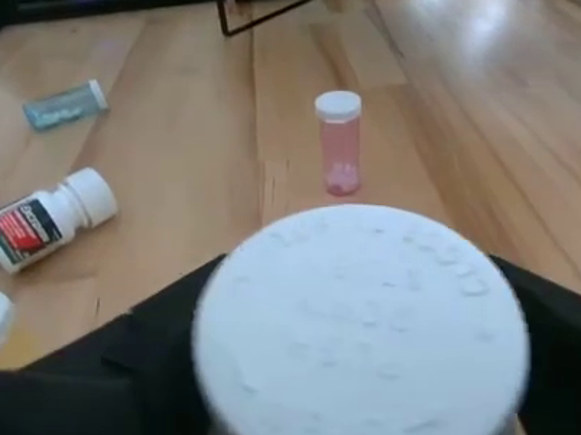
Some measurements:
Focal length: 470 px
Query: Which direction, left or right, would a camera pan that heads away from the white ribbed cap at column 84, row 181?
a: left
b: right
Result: b
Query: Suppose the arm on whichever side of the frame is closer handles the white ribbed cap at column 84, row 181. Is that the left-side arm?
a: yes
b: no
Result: a
